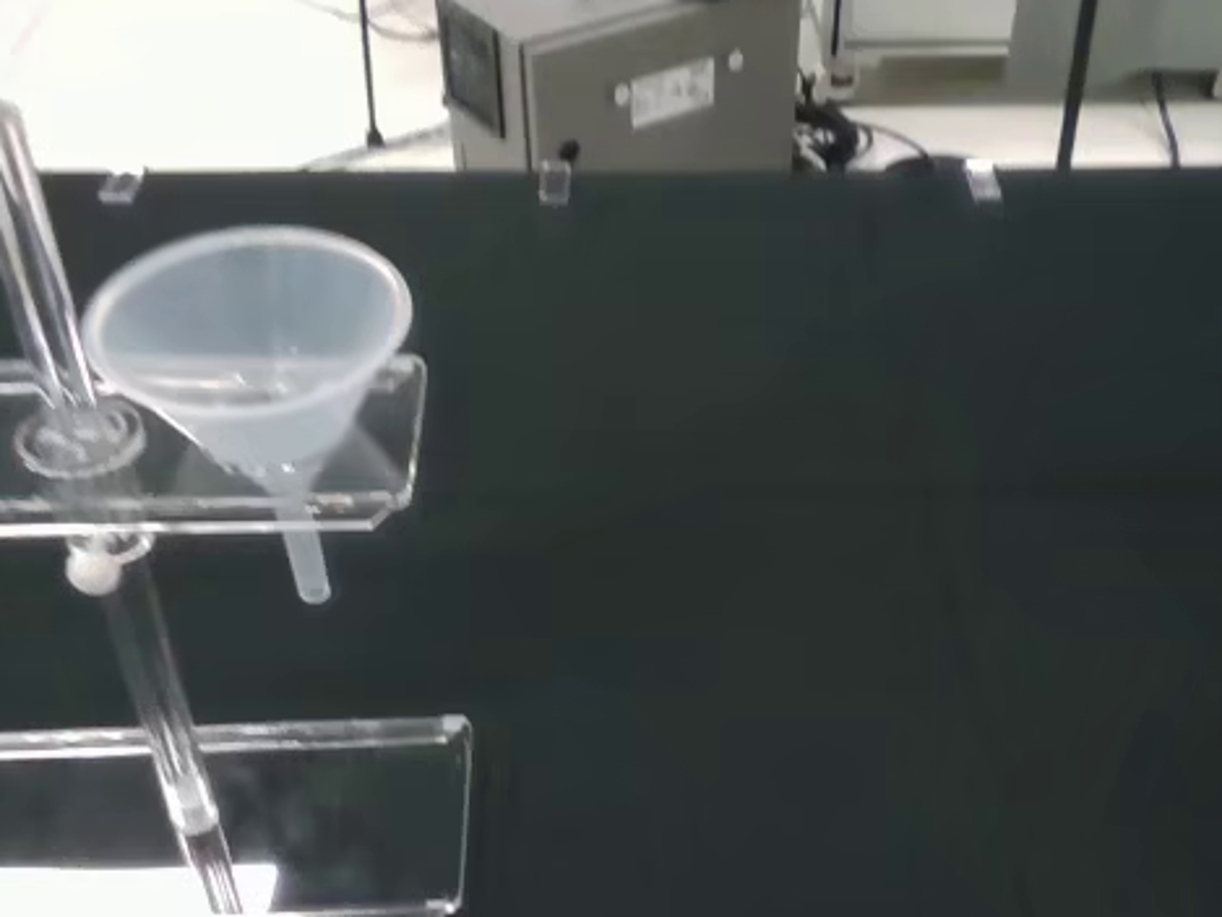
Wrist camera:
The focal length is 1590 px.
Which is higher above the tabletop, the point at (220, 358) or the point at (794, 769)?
point at (220, 358)

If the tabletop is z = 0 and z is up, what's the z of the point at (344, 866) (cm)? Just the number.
0

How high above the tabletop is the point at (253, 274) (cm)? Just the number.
21

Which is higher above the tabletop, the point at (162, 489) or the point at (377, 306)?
point at (377, 306)

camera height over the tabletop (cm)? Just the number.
47

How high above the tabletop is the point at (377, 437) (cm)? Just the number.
19

